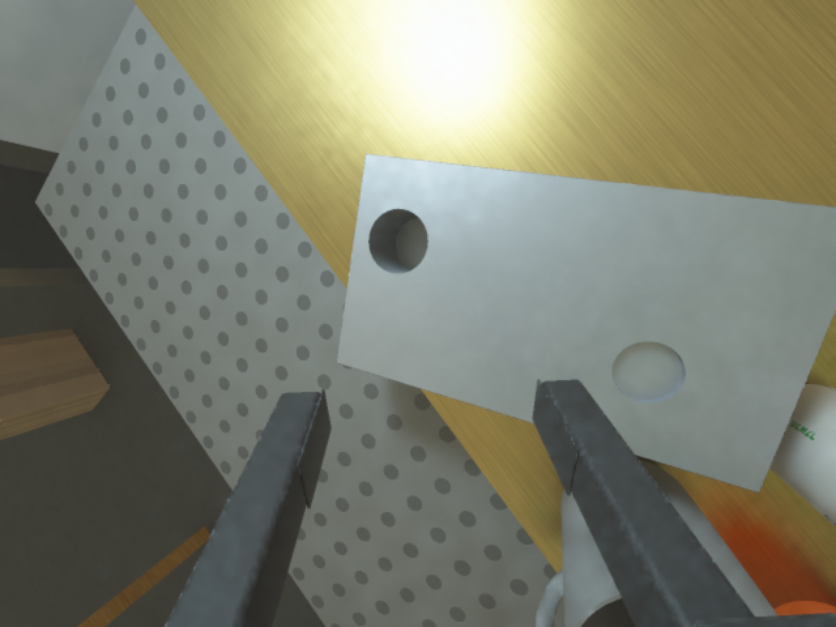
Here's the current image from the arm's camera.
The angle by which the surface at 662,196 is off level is 0 degrees.
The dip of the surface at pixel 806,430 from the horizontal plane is 90 degrees.
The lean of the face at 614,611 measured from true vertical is 2 degrees.
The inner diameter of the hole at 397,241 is 3 cm.
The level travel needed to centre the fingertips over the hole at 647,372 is 8 cm.
